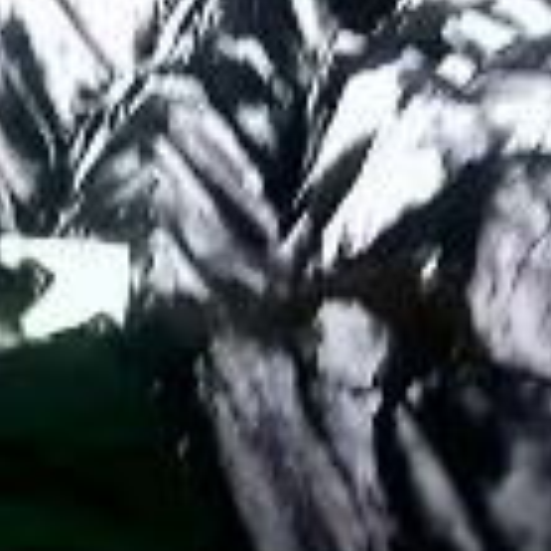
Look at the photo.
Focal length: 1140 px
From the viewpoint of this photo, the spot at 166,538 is 43.6 cm away.
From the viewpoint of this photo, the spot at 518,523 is 42.3 cm away.
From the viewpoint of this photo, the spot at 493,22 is 41.9 cm away.
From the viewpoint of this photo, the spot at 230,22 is 42.5 cm away.
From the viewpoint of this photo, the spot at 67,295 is 43.2 cm away.
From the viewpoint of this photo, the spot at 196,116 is 42.6 cm away.
